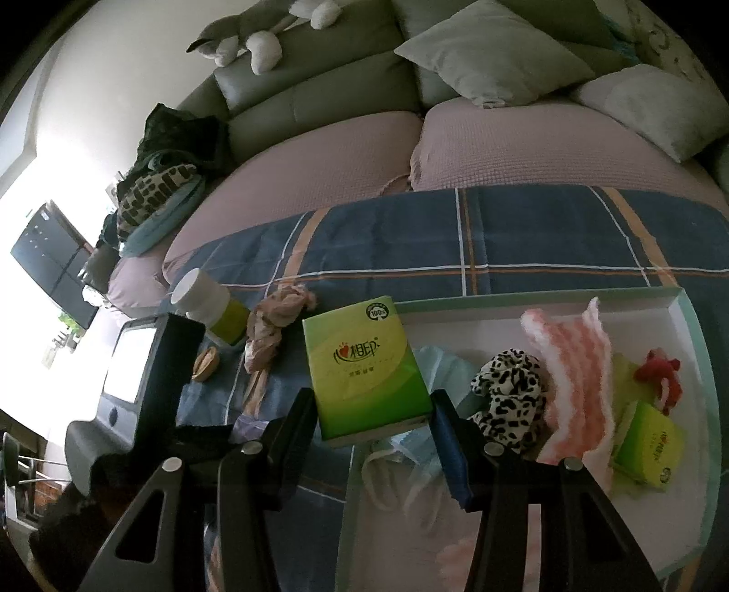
Would it be a mistake to say the green tissue pack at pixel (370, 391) is farther from the camera than the bottle at pixel (208, 303)? yes
Rotate the picture 90 degrees clockwise. Does the green tissue pack end up below or above the bottle at pixel (208, 303)? below
Would the bottle at pixel (208, 303) need a longer hook than the green tissue pack to pull it in to the camera? yes
Suppose I rotate this shot 90° clockwise to make it portrait. Will the bottle at pixel (208, 303) sit lower or higher in the frame than the green tissue pack? higher
